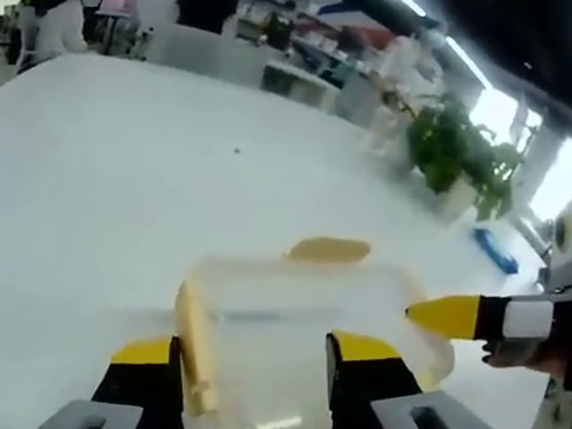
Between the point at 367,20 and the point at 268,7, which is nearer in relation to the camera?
the point at 268,7

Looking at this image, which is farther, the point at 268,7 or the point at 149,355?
the point at 268,7

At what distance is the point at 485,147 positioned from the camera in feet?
1.83

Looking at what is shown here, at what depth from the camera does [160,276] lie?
0.20 meters

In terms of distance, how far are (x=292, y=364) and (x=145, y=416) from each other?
15.1cm

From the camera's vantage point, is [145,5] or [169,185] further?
[145,5]

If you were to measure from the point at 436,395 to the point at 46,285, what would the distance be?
0.739 ft

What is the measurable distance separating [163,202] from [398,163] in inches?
28.87

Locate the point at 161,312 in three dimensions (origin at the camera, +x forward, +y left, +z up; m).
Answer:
(0.175, 0.086, -0.070)

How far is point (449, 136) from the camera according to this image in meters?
0.58

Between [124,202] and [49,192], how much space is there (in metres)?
0.08

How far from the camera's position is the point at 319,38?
4.21 meters

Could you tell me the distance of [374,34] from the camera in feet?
14.25

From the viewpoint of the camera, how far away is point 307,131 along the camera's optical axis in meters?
0.72

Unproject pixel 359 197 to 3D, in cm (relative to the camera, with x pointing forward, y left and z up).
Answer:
(49.3, -13.4, 3.0)

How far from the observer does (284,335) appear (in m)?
0.20

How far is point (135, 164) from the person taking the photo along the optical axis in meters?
0.29
